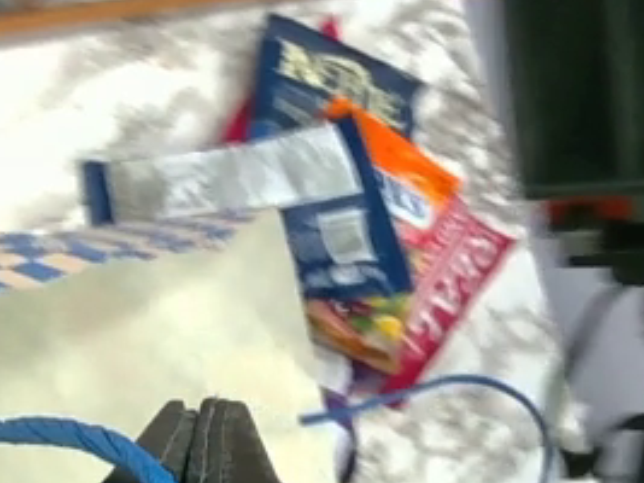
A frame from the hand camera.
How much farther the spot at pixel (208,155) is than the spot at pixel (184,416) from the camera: four hundred eighty-three millimetres.
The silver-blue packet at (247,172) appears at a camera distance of six hundred fifteen millimetres.
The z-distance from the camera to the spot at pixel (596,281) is nine hundred twenty-nine millimetres.
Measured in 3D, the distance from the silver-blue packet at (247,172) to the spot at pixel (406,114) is one hundred ninety-seven millimetres.
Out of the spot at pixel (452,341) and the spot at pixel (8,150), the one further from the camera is the spot at pixel (452,341).
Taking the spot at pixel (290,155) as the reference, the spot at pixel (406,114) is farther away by one hundred forty-two millimetres.
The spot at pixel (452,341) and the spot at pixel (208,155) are three hundred fifteen millimetres apart.
